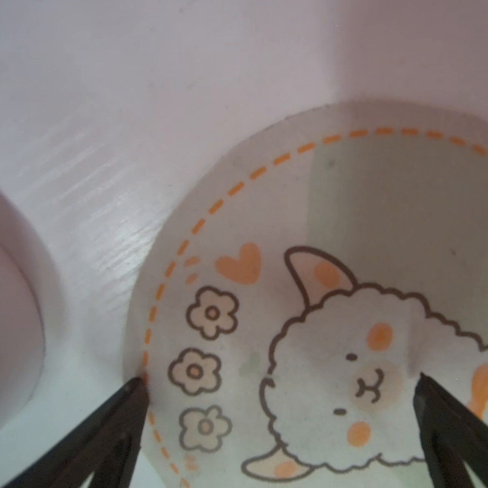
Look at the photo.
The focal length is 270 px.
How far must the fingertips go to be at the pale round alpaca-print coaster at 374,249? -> about 58 millimetres
